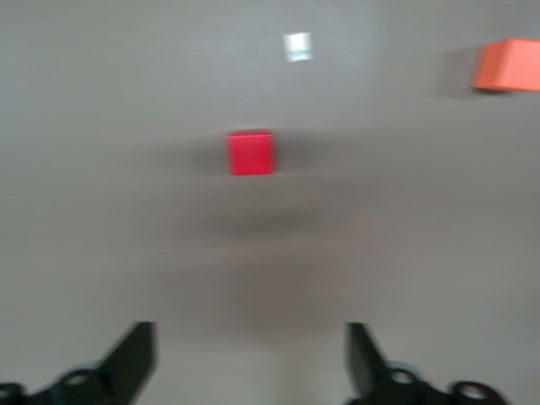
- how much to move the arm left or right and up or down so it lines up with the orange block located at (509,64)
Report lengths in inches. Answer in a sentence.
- Relative to where the gripper currently aims, the orange block located at (509,64) lies 10.5 inches right and 7.8 inches up.
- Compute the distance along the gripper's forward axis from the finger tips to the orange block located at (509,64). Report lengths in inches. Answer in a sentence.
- Only counting the approach direction, the orange block located at (509,64) is forward of the fingertip plane by 8.1 inches.
